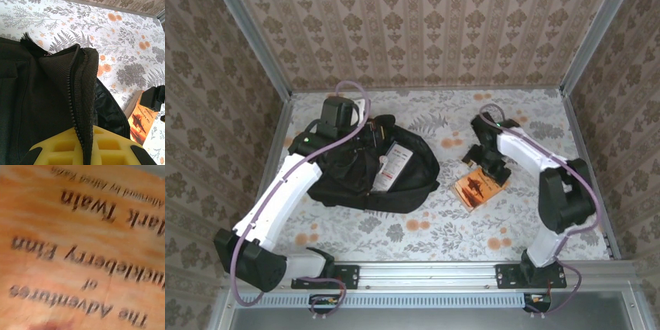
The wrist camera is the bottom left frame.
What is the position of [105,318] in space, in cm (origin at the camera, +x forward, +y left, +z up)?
(13.2, -1.2, -3.7)

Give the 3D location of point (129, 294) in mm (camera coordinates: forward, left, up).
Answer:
(129, -23, -24)

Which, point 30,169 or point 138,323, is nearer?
point 30,169

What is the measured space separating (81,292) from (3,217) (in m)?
0.051

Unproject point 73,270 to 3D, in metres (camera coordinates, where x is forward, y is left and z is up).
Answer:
(0.118, 0.005, -0.011)

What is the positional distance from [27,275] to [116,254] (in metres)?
0.042

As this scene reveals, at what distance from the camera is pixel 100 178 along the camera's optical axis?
0.106 metres

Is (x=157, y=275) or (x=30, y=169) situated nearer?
(x=30, y=169)

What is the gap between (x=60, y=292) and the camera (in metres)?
0.121

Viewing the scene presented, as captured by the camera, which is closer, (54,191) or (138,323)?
(54,191)

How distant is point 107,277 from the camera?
12.3cm

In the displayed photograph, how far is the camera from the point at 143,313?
134 mm

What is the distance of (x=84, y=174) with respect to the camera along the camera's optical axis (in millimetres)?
104

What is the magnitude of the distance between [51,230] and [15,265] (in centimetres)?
2.2

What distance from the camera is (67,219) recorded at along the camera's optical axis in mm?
109

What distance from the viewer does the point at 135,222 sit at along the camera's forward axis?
116mm

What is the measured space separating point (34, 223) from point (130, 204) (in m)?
0.041

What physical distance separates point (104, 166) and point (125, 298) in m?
0.064

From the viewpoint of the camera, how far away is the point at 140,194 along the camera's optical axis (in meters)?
0.112

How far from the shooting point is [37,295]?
11.9 centimetres
